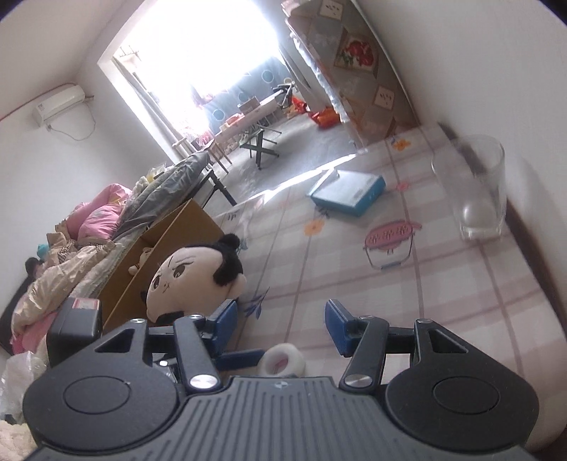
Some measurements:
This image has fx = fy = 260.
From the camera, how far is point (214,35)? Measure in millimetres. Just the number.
2748
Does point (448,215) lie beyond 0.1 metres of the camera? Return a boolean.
true
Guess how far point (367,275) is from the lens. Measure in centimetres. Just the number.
27.0
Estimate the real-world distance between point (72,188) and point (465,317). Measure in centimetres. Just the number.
345.5
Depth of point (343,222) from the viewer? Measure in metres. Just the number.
0.364
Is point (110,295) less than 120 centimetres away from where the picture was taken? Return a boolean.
true
